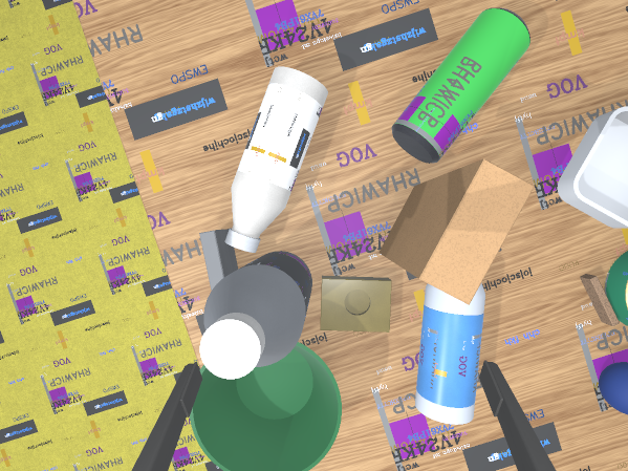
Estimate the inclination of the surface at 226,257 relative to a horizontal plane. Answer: 90°
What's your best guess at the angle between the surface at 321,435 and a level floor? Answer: 67°
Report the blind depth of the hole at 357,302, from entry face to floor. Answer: 5mm
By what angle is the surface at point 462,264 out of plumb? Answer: 90°
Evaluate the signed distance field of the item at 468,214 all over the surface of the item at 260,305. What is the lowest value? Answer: 71mm
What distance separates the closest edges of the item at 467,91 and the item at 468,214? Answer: 21mm
